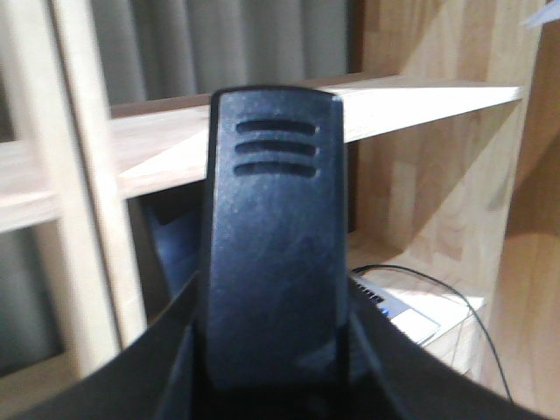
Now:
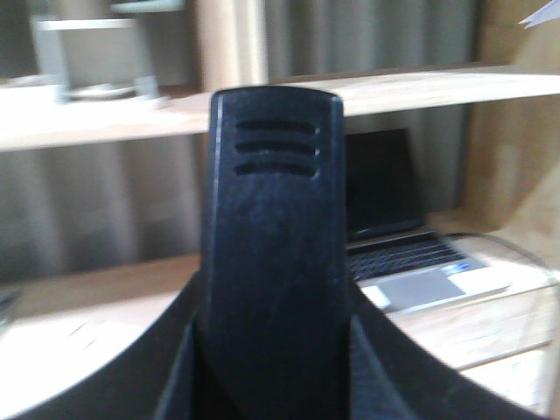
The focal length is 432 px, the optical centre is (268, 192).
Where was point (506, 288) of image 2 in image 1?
[434, 334]
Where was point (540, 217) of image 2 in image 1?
[446, 238]
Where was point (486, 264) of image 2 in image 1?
[405, 305]
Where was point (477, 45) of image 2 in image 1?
[355, 53]
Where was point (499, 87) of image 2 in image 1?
[421, 109]
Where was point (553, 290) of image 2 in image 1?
[471, 319]
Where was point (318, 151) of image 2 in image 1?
moved
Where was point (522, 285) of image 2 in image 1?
[449, 324]
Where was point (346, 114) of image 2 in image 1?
hidden
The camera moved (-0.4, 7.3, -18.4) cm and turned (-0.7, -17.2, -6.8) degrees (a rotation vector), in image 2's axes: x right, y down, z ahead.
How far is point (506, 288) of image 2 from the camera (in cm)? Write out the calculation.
Same point in image 1: (434, 334)
Lens distortion: small
Corrected for the turn = (434, 334) rotated by (0.7, 17.2, 6.8) degrees = (584, 383)
Disparity in y = 383 - 288 = 95 px
Pixels from centre = 383 - 192 = 191 px
Depth = (focal length * move down - pixels from centre * move ahead) / disparity = (432 * 7.3 - 191 * (-18.4)) / 95 = (3153.6 - (-3514.4)) / 95 = 6668 / 95 = 70.2 cm
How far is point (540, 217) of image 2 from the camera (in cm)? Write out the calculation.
Same point in image 1: (446, 238)
Lens distortion: small
Corrected for the turn = (446, 238) rotated by (0.7, 17.2, 6.8) degrees = (616, 275)
Disparity in x = 616 - 540 = 76 px
Pixels from centre = 616 - 268 = 348 px
Depth = (focal length * move right - pixels from centre * move ahead) / disparity = (432 * (-0.4) - 348 * (-18.4)) / 76 = (-172.8 - (-6403.2)) / 76 = 6230.4 / 76 = 82.0 cm
